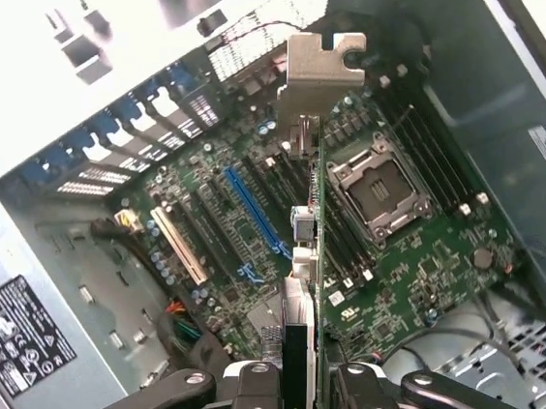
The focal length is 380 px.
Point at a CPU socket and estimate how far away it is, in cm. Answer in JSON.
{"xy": [381, 190], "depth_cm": 38.1}
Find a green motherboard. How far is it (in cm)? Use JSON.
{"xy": [227, 190], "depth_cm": 38.3}
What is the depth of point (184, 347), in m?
0.319
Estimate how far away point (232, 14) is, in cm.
23.1
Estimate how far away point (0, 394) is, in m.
0.240
